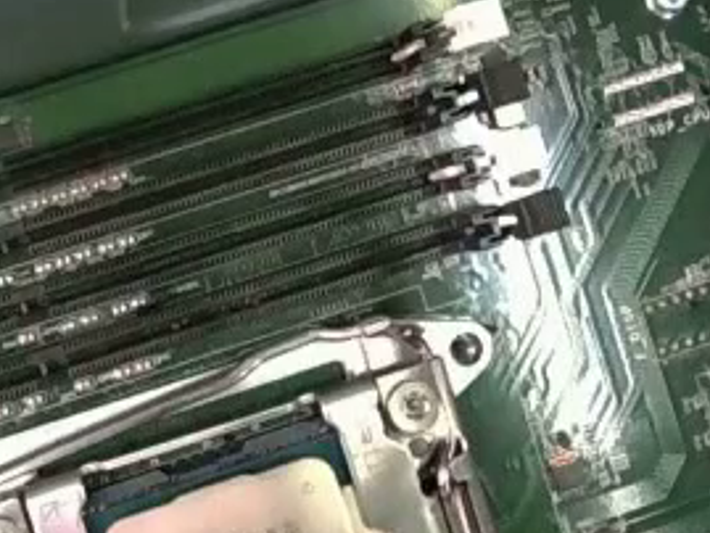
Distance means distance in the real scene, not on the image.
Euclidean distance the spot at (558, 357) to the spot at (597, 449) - 17 millimetres
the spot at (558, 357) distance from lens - 184 millimetres
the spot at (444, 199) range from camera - 175 millimetres
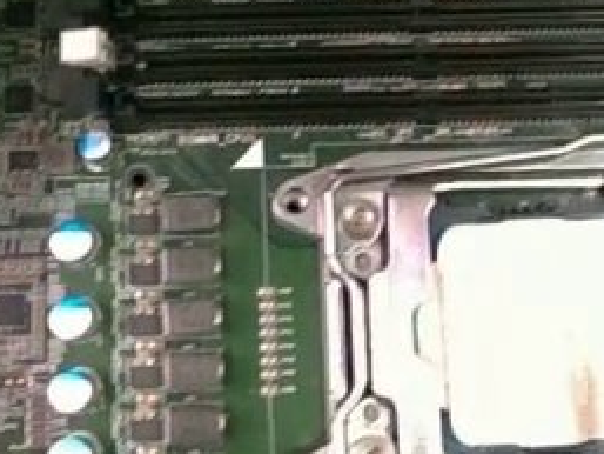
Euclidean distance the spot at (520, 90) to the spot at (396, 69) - 27 millimetres
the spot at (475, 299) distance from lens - 186 millimetres
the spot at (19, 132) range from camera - 193 millimetres
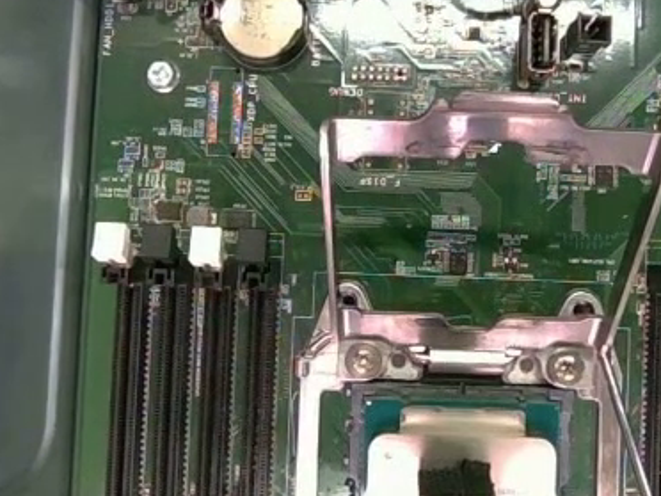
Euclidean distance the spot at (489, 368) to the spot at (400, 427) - 24 millimetres
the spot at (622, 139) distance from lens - 116 millimetres
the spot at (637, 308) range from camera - 161 millimetres
